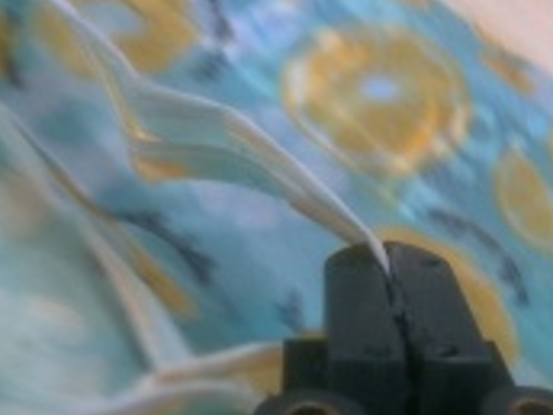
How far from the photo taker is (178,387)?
0.134 m

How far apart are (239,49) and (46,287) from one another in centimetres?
8.9

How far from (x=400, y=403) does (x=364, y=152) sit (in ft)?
0.384

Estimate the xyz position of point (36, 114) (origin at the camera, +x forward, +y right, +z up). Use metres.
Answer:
(0.178, -0.059, 0.023)

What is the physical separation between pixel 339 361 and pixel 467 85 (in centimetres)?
14.5

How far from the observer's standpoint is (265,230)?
168mm

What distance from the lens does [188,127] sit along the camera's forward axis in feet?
0.549

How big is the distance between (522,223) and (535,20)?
14.5cm

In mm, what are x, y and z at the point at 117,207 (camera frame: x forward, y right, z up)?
(172, -38, 0)

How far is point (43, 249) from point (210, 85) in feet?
0.212

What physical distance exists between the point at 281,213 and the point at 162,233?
1.13 inches

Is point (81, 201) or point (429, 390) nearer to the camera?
point (429, 390)

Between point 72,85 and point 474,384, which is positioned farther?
point 72,85

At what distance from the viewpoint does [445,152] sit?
0.624 feet

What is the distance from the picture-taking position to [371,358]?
0.078 meters

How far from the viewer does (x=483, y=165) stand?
0.189 meters

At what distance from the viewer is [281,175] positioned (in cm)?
15.3

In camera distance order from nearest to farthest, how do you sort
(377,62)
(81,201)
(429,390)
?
(429,390), (81,201), (377,62)

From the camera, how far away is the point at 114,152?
6.92 inches

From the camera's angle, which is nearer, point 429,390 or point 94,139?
point 429,390

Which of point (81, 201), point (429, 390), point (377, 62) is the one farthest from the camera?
point (377, 62)

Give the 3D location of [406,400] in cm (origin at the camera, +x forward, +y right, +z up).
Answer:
(7.8, 1.5, -2.2)

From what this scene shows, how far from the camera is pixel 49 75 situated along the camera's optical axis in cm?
17.9
